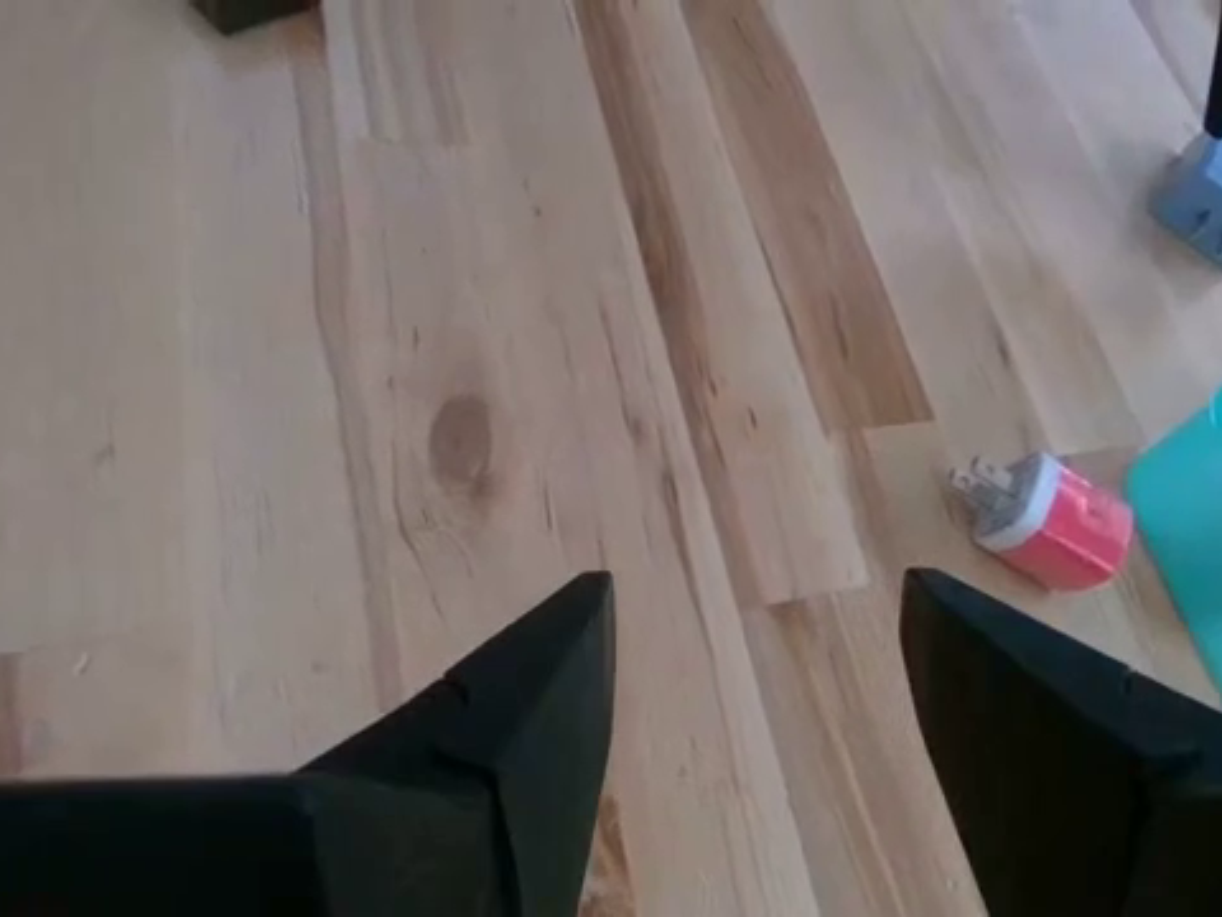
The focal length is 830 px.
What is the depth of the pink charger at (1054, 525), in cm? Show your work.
Physical size ~ 5.2 cm
Edges: (971, 471), (1122, 570)
Apparent size = sqrt((1122 - 971)**2 + (570 - 471)**2) = 181 px
Distance from the camera = focal length * physical size / apparent size = 830 * 5.2 / 181 = 23.8 cm
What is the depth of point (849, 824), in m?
0.21
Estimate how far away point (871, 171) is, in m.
0.32
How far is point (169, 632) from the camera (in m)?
0.18
